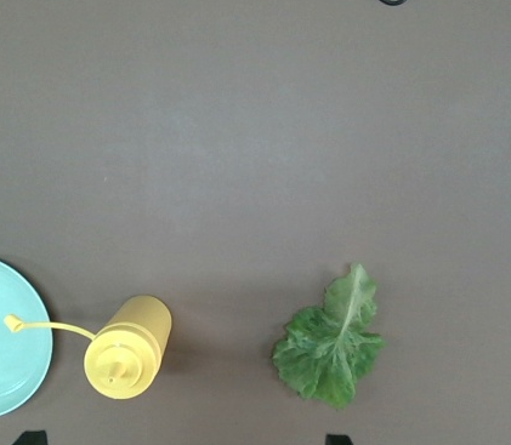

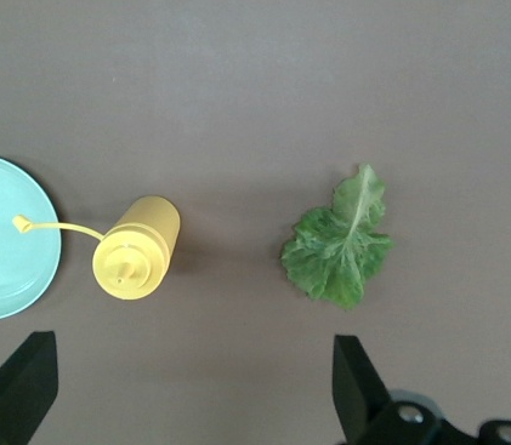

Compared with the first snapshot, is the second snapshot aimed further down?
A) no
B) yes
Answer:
B) yes
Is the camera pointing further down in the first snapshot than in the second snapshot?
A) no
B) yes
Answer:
A) no
